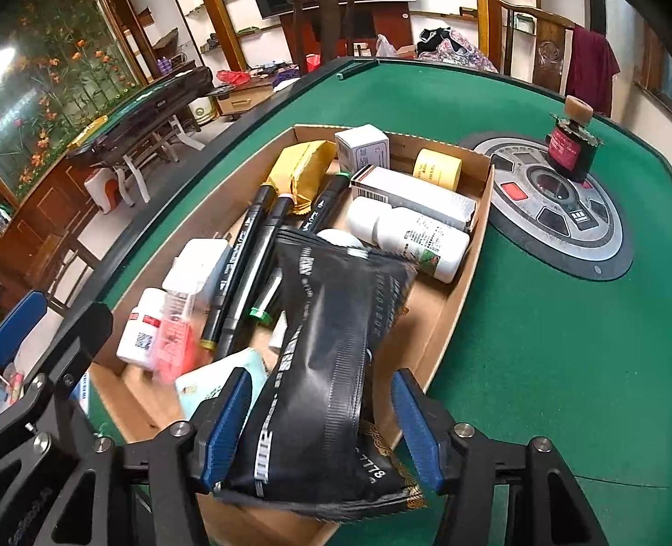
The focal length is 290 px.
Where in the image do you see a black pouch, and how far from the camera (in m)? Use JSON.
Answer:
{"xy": [325, 350], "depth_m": 0.100}

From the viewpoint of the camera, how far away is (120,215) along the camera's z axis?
1.812 m

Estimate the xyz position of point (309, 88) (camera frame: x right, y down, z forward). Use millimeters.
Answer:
(-43, -351, 457)

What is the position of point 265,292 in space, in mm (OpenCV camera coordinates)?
(-44, 12, 178)

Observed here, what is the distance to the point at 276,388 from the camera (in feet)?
0.309

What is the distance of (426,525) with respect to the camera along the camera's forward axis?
0.332 ft

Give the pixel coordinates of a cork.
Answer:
(578,110)

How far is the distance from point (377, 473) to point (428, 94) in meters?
0.493

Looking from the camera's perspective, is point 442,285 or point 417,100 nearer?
point 442,285

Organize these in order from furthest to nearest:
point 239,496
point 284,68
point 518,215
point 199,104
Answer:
point 199,104, point 284,68, point 518,215, point 239,496

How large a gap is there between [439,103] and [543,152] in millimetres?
172

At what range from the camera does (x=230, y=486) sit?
0.073m

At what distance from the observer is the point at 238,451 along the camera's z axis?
0.080 m

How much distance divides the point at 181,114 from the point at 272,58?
1.025m

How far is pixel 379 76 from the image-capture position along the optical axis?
45.9 centimetres

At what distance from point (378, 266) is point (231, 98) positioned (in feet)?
8.951

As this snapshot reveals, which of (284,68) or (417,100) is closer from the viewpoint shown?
(417,100)

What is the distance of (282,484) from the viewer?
74 mm

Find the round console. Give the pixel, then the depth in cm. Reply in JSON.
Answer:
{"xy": [557, 220], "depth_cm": 20.2}

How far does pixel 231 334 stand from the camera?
164mm
